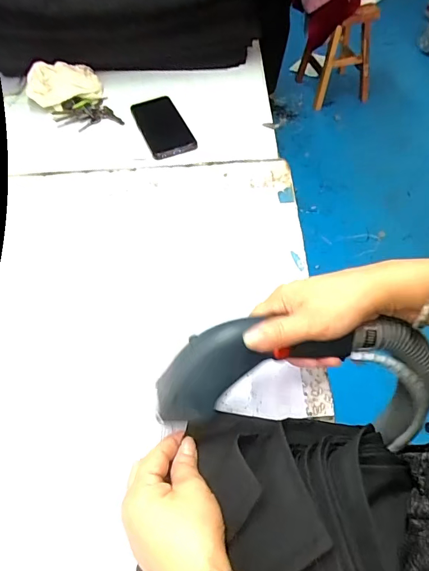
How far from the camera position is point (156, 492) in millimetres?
304

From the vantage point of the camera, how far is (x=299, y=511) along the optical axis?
0.980 ft

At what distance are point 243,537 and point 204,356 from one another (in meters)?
0.139

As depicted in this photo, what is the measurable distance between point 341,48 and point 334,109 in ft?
1.080

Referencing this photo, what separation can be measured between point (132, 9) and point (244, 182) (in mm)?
390

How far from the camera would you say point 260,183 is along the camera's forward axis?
2.007ft

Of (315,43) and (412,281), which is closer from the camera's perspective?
(412,281)

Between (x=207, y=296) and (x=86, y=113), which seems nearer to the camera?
(x=207, y=296)

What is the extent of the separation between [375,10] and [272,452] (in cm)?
245.9

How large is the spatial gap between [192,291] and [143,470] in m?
0.360

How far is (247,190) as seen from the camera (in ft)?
2.012

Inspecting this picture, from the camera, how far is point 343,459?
1.091 feet

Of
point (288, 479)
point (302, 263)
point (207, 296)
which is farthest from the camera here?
point (207, 296)

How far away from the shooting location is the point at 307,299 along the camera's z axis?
345mm

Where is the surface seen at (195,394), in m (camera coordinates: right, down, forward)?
(-0.016, 0.093, 0.344)

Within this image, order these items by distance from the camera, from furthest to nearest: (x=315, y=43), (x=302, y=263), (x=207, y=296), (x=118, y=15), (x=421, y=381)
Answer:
1. (x=315, y=43)
2. (x=118, y=15)
3. (x=207, y=296)
4. (x=302, y=263)
5. (x=421, y=381)

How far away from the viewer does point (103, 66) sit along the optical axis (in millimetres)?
839

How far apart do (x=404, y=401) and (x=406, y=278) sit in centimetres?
16.2

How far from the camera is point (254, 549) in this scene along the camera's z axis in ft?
0.980

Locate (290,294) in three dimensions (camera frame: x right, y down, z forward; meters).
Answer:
(0.067, 0.008, 0.359)

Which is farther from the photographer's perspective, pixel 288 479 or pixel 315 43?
pixel 315 43

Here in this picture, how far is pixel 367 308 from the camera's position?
0.333 metres

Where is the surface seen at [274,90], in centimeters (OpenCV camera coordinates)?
(35.0, -113.1, 234.9)
